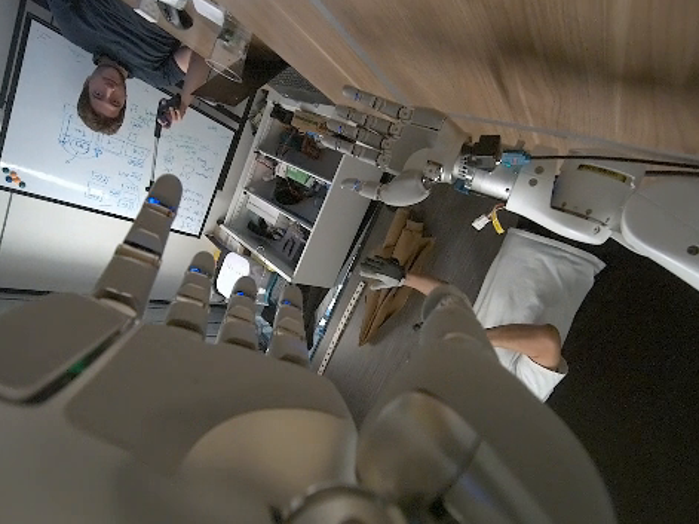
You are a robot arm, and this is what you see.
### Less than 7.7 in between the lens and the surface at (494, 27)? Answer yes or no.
No.

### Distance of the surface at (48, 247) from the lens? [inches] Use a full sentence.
In this image, the depth of the surface at (48, 247) is roughly 73.8 in.

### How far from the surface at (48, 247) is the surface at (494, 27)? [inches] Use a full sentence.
Taking depth into account, the surface at (494, 27) and the surface at (48, 247) are 101.8 in apart.

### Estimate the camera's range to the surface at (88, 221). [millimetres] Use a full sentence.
In this image, the depth of the surface at (88, 221) is roughly 2000 mm.

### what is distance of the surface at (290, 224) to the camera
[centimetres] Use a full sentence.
From the viewpoint of this photo, the surface at (290, 224) is 242.8 cm away.

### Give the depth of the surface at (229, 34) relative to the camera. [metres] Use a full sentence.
Seen from the camera, the surface at (229, 34) lies at a depth of 0.729 m.

